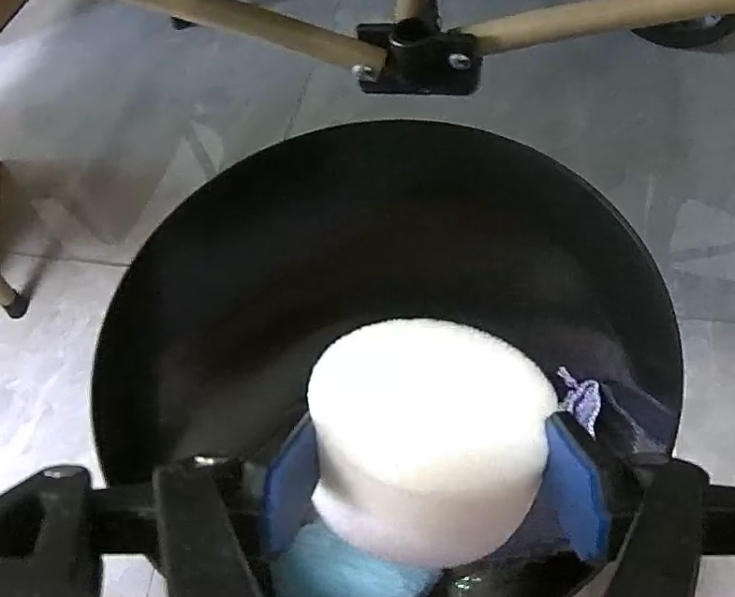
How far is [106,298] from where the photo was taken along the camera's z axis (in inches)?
24.34

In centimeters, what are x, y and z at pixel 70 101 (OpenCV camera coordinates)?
(-37.1, -23.6, 78.1)

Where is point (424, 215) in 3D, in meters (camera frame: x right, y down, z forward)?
(0.028, -0.042, 0.346)

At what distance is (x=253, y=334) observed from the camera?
36.3 centimetres

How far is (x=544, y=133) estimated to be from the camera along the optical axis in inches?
25.61

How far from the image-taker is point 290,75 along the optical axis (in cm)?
74.2

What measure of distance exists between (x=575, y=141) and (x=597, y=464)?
586 millimetres

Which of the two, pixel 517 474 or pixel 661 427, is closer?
pixel 517 474

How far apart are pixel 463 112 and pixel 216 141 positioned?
0.256m

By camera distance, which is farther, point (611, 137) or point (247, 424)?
point (611, 137)

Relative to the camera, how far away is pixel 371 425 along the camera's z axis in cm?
13.4

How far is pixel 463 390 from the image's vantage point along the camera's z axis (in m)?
0.139

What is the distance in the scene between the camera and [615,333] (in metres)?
0.292

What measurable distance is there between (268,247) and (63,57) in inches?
26.95

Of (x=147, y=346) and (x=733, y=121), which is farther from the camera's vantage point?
(x=733, y=121)

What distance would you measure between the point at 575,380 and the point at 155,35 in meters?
0.714

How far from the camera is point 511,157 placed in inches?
11.32
